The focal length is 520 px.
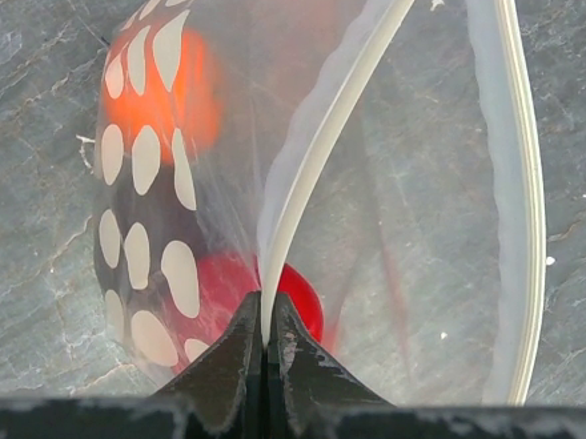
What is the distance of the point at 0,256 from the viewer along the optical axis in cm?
31.9

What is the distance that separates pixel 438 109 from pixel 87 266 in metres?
0.26

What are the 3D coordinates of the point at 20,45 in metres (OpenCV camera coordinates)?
(-0.167, -0.107, 0.313)

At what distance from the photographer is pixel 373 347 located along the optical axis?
0.37 m

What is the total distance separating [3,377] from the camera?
12.76 inches

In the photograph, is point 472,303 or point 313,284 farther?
point 472,303

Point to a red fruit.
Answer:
(300,295)

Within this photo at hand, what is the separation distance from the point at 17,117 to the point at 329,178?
0.20 meters

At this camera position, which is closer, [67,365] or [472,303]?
[67,365]

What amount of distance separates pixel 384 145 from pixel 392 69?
0.05 m

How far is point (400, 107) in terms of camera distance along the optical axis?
36.2cm

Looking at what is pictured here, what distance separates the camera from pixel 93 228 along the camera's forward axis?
322 mm

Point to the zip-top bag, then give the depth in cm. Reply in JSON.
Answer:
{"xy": [413, 209], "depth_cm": 37.0}

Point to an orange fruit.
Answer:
(167, 89)

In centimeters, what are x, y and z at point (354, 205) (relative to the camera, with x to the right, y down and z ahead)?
(4.2, -0.9, 36.0)

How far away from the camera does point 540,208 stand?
38.5cm

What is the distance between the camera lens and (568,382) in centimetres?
39.9

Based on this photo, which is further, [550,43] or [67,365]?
[550,43]

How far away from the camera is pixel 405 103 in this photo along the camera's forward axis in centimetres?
36.3

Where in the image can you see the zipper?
(318, 154)

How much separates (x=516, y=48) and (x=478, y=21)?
0.03 m
